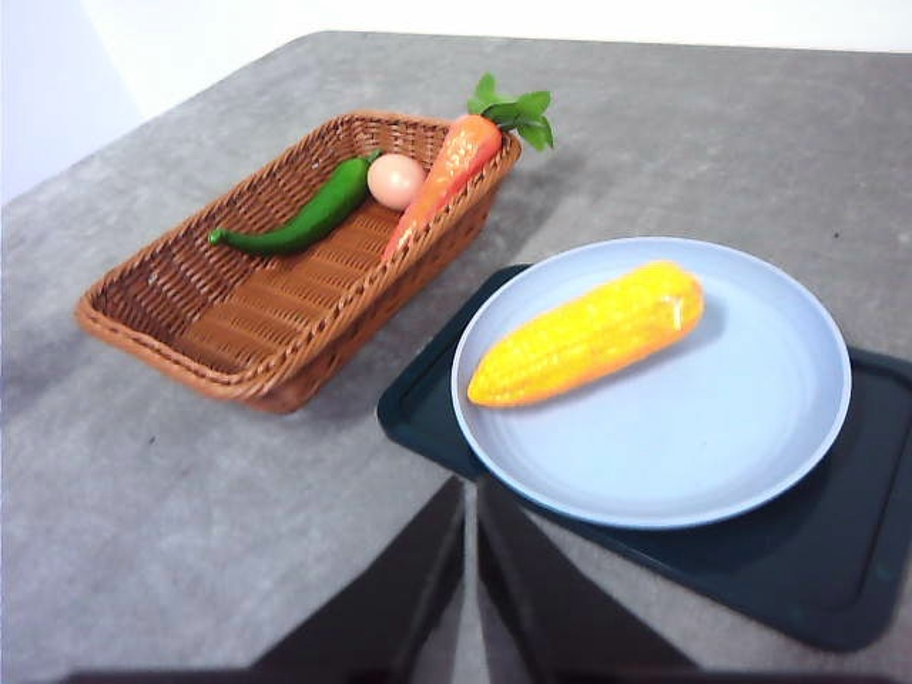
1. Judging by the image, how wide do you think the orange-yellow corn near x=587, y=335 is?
0.044 m
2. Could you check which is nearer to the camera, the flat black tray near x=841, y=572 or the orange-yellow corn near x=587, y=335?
The flat black tray
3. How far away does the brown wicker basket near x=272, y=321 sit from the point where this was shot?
0.459 m
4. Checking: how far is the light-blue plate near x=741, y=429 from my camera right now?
0.321 m
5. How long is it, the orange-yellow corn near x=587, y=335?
0.136 m
